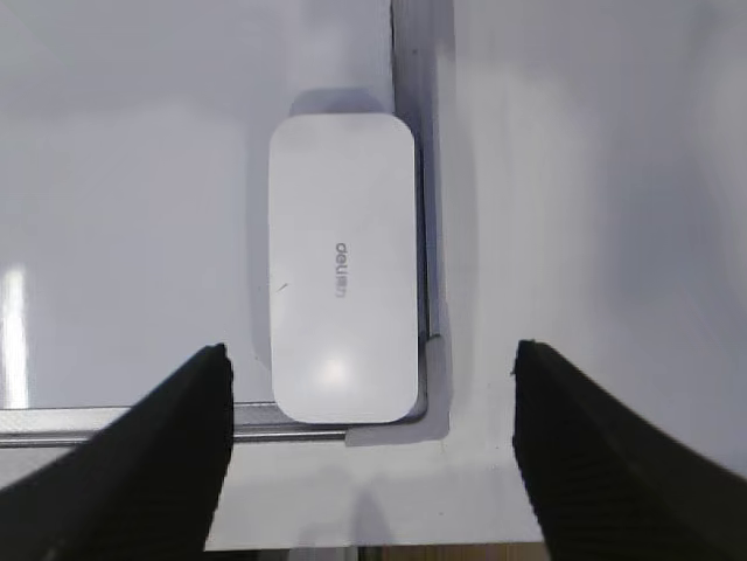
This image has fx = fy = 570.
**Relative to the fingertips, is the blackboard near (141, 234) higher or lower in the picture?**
Higher

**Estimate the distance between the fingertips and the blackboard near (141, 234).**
Approximately 0.189 meters

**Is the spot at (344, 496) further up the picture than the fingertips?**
No

